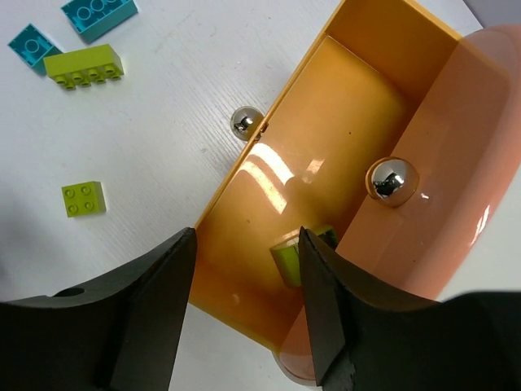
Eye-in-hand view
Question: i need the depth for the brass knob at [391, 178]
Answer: 14.1 centimeters

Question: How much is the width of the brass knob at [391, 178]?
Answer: 2.2 centimeters

